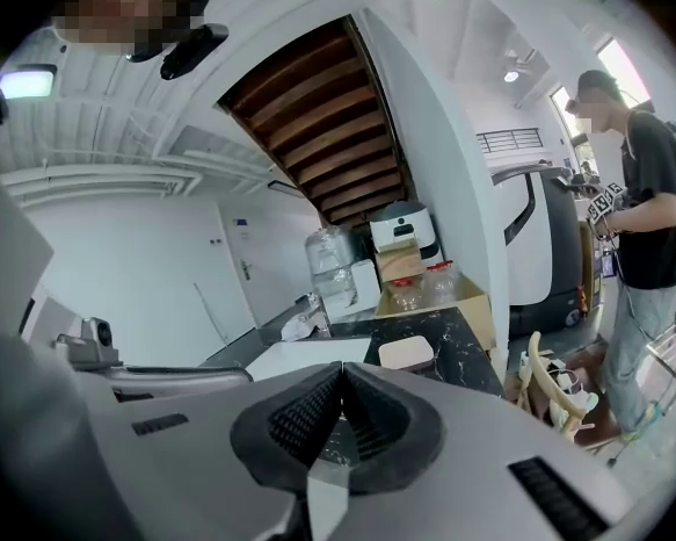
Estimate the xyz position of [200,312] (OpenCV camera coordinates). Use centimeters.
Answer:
(-174.6, 52.4, 185.9)

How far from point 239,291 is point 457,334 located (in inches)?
108.88

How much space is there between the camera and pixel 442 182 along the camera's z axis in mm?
1002

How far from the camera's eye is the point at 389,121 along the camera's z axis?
139.6 cm

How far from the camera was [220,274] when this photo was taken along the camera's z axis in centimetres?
225.9

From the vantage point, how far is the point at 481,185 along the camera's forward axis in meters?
0.576

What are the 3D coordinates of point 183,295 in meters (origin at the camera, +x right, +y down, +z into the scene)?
(-1.878, 0.292, 1.731)

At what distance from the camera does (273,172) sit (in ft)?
8.824

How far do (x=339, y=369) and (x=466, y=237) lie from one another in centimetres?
106.5

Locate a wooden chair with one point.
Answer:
(557,394)

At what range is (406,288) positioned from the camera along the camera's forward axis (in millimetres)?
1168

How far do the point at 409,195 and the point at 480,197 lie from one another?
1902 millimetres

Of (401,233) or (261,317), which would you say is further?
(261,317)

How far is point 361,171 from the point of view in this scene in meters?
1.998

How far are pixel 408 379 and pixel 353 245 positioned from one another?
5.774ft

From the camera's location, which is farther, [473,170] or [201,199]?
[201,199]

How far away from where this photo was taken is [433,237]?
1.353 m

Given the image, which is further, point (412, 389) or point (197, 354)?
point (197, 354)
